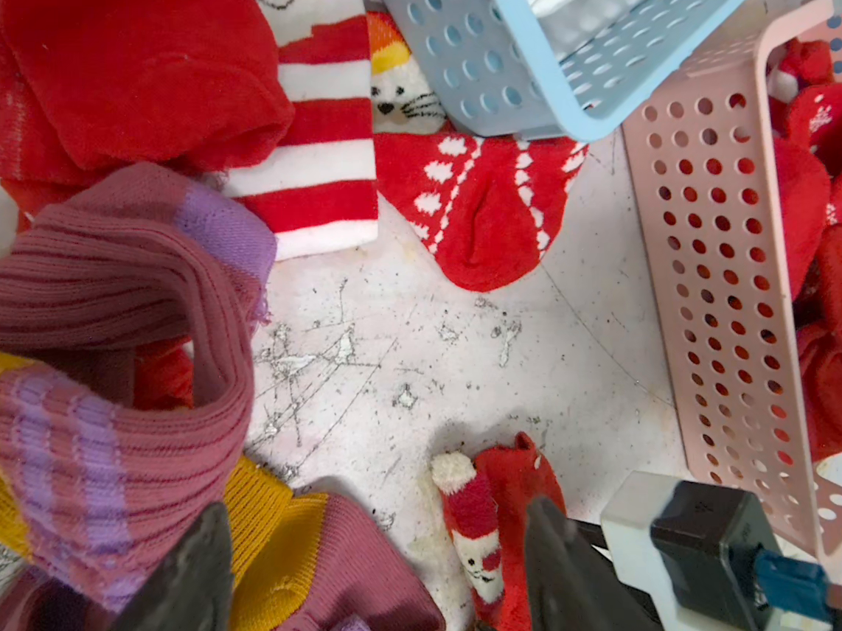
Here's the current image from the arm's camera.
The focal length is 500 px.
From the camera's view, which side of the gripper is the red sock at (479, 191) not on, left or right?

Left

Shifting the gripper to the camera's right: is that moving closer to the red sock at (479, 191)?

Yes

